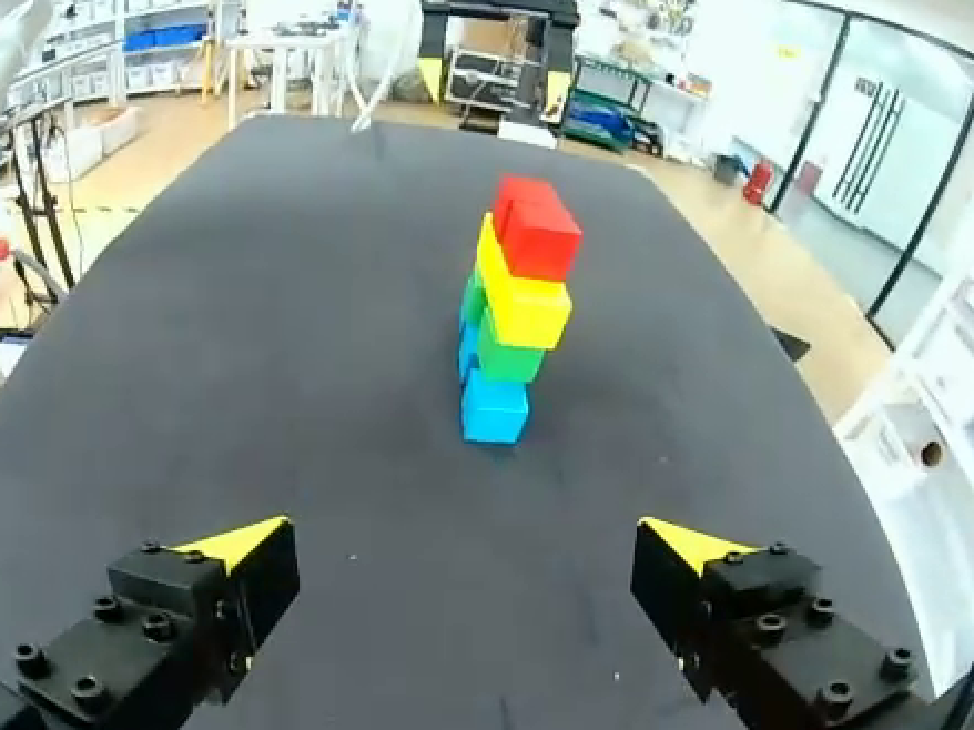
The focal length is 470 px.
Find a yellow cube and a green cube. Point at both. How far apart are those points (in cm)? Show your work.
Yellow cube: pixel (529, 309), depth ≈ 22.5 cm
Green cube: pixel (504, 365), depth ≈ 25.0 cm
Offset across the image ≈ 2.9 cm
Depth offset = 25.0 − 22.5 = 2.5 cm
Distance = √(offset across the image² + depth offset²) = √(2.9² + 2.5²) = 3.8 cm
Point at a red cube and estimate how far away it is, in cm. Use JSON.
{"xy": [540, 238], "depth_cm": 22.1}
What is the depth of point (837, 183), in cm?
296.6
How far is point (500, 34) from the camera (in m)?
3.240
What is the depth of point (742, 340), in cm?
41.7
